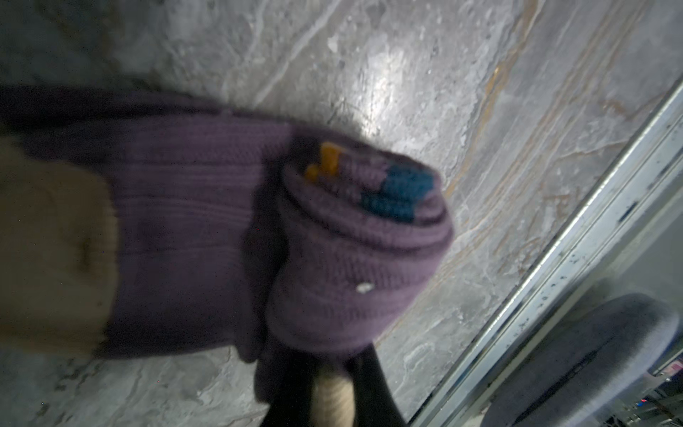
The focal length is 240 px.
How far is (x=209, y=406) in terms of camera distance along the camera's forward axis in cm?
11.6

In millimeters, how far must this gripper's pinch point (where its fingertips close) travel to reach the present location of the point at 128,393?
87

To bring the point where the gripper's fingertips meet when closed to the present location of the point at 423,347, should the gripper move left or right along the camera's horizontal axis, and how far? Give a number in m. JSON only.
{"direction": "right", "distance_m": 0.055}

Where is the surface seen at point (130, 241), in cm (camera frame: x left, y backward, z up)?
(5.4, -6.3, -1.0)

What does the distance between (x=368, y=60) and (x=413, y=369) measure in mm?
175

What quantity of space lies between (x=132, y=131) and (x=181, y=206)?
0.75 inches

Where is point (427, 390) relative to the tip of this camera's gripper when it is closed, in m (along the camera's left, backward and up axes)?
(-0.070, -0.088, -0.083)

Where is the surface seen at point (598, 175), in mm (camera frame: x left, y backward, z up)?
(-130, -119, 12)

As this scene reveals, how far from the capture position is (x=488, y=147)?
9.1cm

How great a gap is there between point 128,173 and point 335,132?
2.09 inches

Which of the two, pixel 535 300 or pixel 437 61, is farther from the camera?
pixel 535 300

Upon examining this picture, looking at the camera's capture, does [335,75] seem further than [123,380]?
No

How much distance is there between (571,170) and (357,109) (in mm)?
110

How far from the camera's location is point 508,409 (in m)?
0.180

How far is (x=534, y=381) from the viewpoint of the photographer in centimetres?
17.1

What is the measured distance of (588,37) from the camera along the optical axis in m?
0.081

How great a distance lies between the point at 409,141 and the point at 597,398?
0.662 feet

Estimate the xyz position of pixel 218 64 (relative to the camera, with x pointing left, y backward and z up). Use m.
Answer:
(0.028, -0.057, 0.030)

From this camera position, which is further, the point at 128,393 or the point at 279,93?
the point at 128,393

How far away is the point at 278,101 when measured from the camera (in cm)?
6.4

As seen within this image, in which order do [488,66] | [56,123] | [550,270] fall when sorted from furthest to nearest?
[550,270], [488,66], [56,123]

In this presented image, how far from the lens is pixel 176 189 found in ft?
0.201

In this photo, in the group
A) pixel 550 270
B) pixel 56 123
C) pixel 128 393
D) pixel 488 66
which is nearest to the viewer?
pixel 56 123

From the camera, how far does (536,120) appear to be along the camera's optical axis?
0.092m

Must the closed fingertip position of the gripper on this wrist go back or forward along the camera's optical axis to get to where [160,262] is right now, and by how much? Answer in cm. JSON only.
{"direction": "back", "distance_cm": 2.6}

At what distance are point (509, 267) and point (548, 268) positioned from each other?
0.034 m

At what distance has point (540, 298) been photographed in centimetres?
15.9
